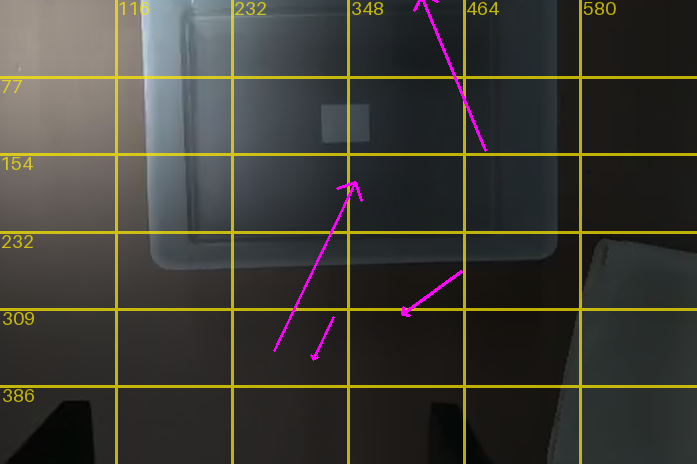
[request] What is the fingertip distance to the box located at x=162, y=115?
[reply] Something like 36.0 centimetres.
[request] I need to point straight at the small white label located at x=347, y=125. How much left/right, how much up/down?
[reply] 5.2 centimetres right and 9.6 centimetres up should do it.
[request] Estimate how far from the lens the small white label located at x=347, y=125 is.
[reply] 54.9 centimetres from the camera.
